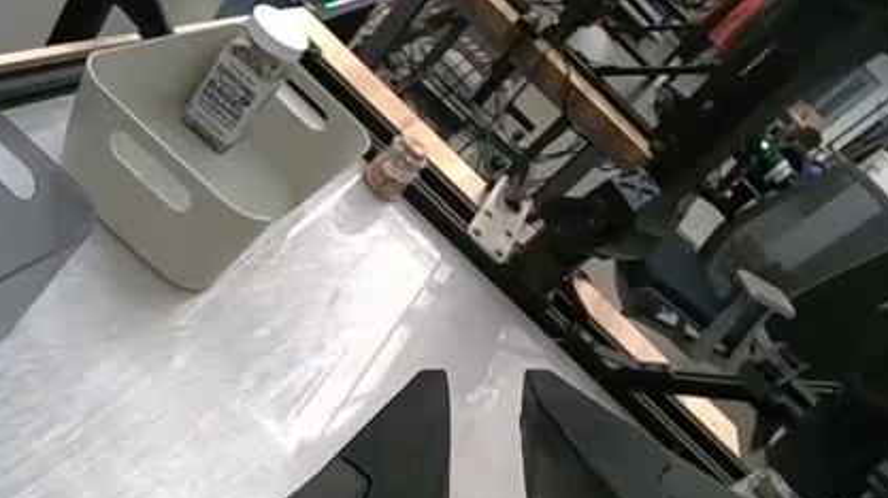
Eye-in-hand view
**Looking at the frame, which way is the white-capped spice jar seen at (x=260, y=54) from the white bin seen at (x=194, y=205), up or down?**
Up.

**Is the width of the white-capped spice jar smaller than 1.4 in?**
No.

